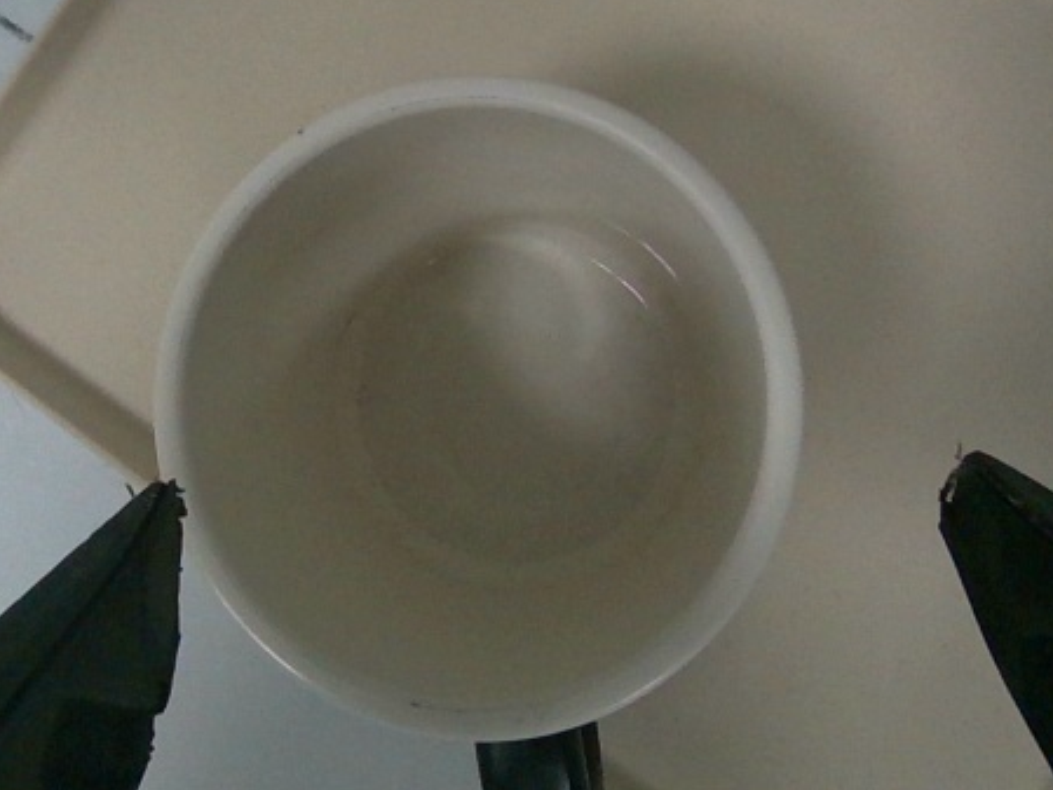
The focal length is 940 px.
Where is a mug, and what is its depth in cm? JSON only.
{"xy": [481, 383], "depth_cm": 21.5}
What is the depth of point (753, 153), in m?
0.22
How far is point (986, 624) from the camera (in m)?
0.09
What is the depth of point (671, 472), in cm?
20.1
